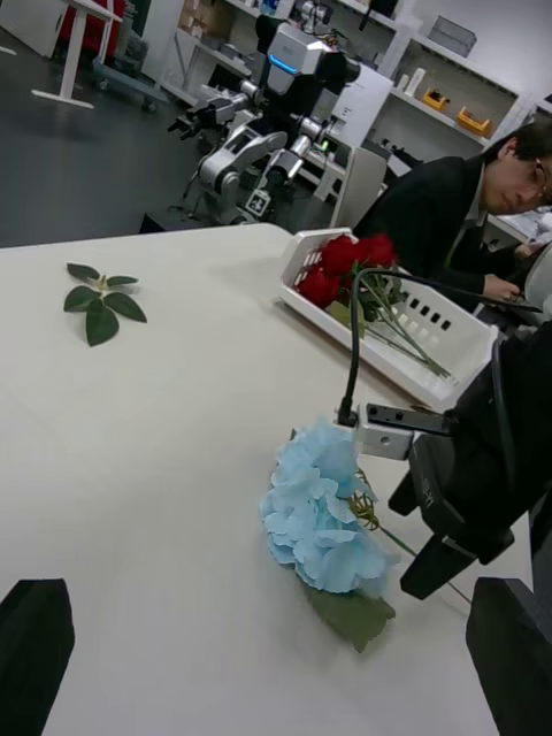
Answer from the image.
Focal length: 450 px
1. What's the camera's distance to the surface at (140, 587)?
0.309 m
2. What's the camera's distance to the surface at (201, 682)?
0.280 m
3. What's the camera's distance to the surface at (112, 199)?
2.855 m
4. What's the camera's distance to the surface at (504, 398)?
0.293 m
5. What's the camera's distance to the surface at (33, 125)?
3.247 m
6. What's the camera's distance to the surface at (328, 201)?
5.566 m
